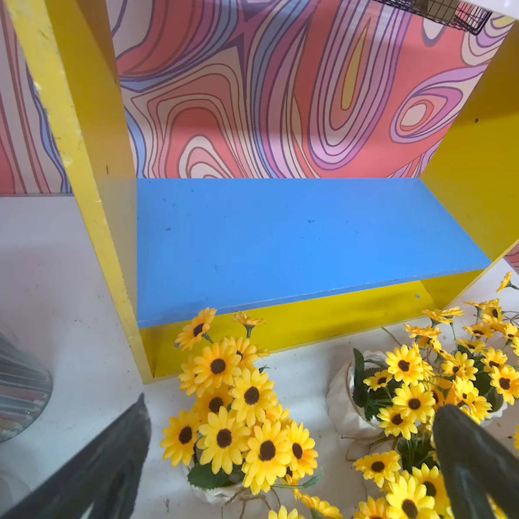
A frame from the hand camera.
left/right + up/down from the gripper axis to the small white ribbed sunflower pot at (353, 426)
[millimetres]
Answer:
The gripper should go 78 mm to the right and 248 mm down.
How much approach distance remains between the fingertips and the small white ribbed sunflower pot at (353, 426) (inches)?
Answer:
That'd be 6.6 in.
